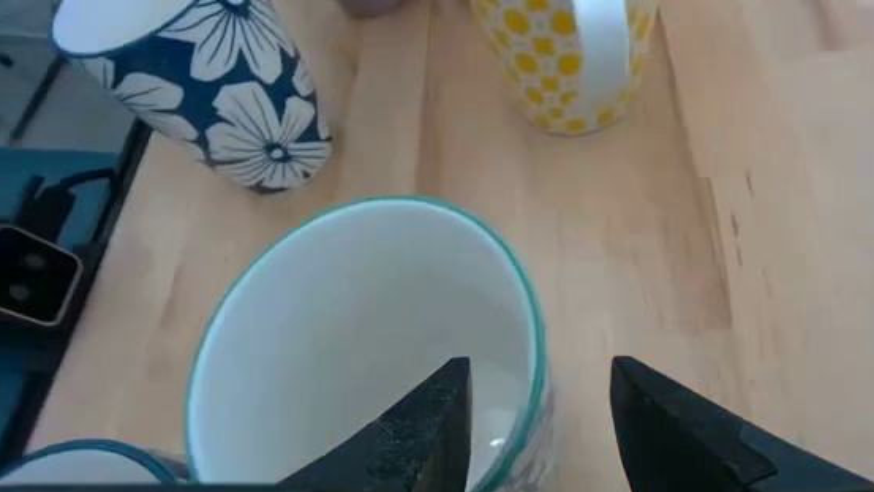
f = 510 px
Working rightmost-first in the camera view, which should be grasped before the other, the cup or the yellow-patterned mug?
The yellow-patterned mug.
If this photo were printed on thin paper and held up to a light, would the yellow-patterned mug look to the left or right of the cup when seen from the back?
Left.
